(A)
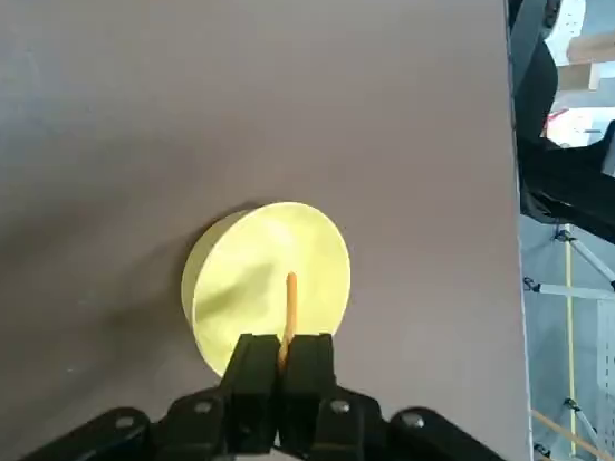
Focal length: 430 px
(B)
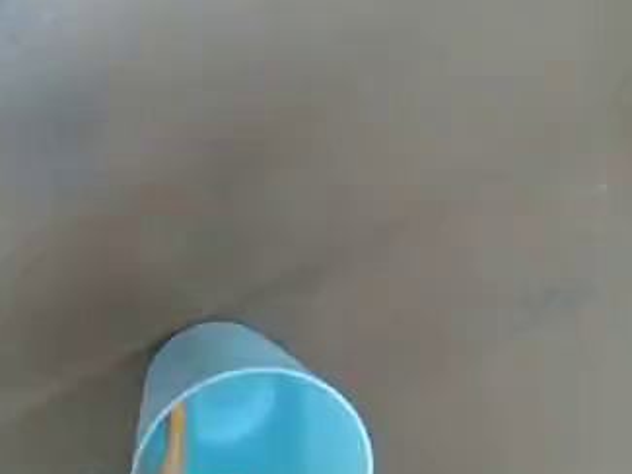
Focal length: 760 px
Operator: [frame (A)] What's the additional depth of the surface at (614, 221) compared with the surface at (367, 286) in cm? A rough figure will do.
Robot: 43
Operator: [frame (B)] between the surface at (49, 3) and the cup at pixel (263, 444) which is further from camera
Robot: cup at pixel (263, 444)
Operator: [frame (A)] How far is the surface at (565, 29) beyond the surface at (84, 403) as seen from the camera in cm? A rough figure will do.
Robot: 157
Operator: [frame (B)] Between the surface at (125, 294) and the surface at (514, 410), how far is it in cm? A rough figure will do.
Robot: 19
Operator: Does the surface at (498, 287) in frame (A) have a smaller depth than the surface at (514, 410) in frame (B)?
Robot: nope
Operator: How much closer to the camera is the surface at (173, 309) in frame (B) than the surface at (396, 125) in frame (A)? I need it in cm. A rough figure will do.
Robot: 9
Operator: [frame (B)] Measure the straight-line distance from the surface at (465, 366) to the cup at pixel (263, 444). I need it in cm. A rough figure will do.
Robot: 10
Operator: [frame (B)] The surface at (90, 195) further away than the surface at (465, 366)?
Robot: nope
